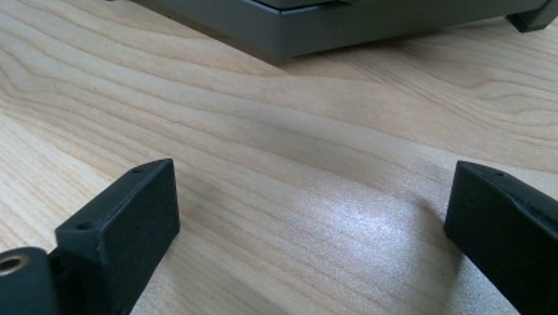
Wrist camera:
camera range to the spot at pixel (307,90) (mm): 95
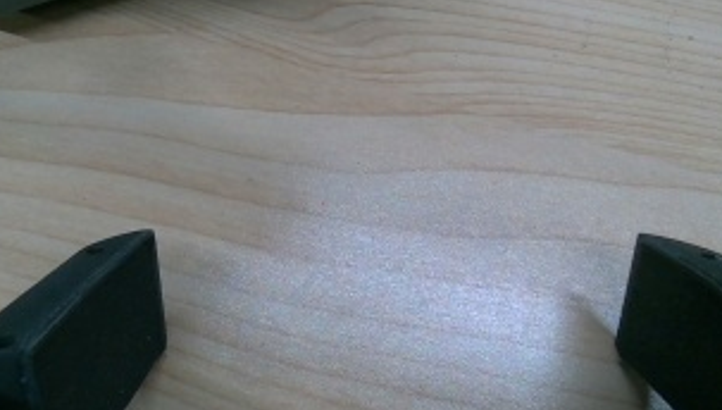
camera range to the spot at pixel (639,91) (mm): 104
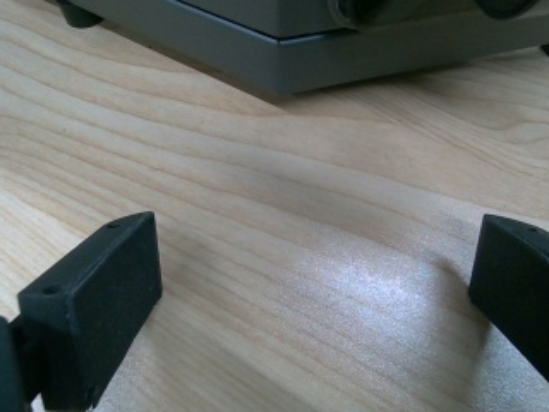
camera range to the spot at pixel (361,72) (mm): 91
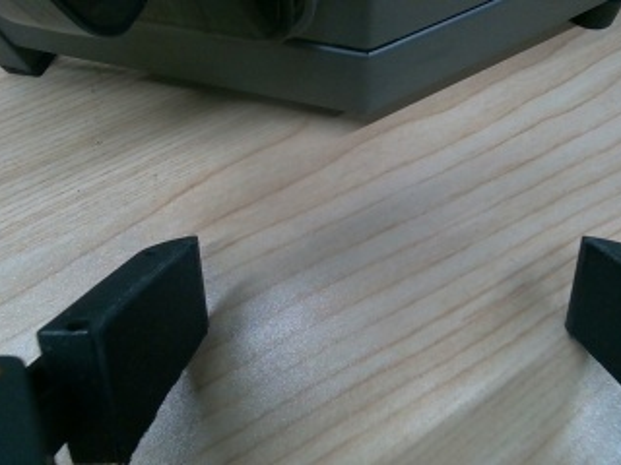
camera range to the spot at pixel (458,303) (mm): 88
